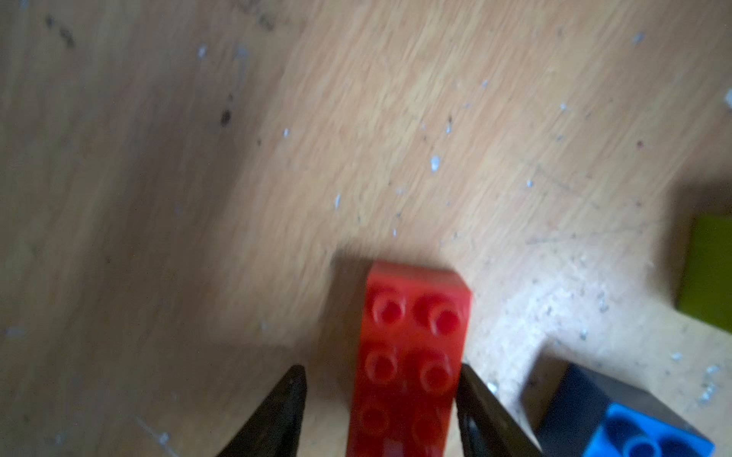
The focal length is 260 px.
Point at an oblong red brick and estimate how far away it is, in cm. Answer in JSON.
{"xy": [408, 355], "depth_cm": 7.9}
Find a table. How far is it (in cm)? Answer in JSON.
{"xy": [197, 158], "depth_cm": 9.3}
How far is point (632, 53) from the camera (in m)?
0.08
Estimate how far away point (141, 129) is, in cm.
9.3
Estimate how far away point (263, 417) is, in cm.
6.8
